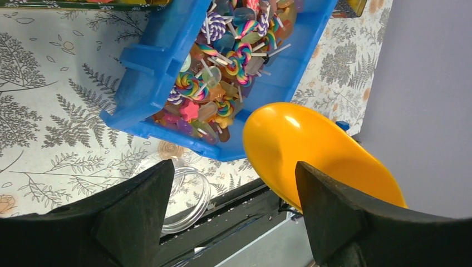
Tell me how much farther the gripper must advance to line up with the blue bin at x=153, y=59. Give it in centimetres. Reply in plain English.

Measured along the approach axis, the fingertips are short of the blue bin at x=153, y=59 by 8.0cm.

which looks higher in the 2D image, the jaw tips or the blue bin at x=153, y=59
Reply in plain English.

The blue bin at x=153, y=59 is higher in the 2D image.

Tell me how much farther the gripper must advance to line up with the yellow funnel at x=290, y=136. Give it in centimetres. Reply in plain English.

Measured along the approach axis, the fingertips are short of the yellow funnel at x=290, y=136 by 2.7cm.

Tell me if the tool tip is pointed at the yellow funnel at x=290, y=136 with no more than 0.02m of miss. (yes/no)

no

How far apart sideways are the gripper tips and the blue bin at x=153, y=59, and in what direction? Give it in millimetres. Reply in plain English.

To be in line with the blue bin at x=153, y=59, the fingertips should slide 62mm to the left.

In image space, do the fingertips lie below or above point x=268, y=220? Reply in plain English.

In the frame, the fingertips are above point x=268, y=220.

